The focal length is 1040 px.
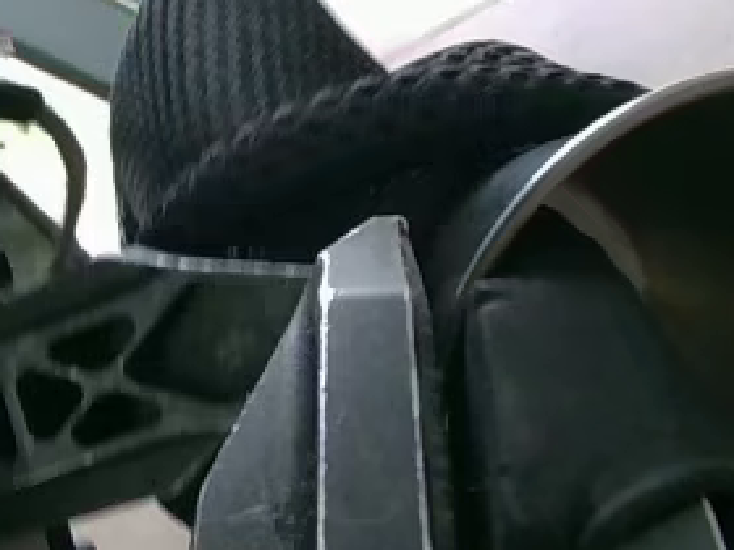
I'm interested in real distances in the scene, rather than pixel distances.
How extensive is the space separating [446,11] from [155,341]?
290 millimetres

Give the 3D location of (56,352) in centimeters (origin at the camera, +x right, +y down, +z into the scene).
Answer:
(-3.5, 0.9, 11.8)

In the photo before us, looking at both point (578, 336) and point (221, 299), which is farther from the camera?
point (221, 299)

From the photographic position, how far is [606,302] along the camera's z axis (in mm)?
72

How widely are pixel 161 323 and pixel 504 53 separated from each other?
0.049m

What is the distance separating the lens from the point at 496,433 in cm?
6.5

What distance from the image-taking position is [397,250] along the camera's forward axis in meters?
0.084

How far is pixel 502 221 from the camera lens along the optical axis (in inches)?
3.34

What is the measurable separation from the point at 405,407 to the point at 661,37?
0.726 ft

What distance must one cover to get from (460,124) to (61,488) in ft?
0.202

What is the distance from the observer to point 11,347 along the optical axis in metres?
0.120

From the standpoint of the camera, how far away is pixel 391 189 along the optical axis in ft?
0.348

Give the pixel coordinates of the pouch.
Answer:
[273,116]

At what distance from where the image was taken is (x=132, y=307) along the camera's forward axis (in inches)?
4.50

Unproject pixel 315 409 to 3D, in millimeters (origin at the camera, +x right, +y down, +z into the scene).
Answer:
(-3, 8, 67)

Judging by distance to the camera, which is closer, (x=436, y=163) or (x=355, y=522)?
(x=355, y=522)

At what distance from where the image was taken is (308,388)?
0.227ft
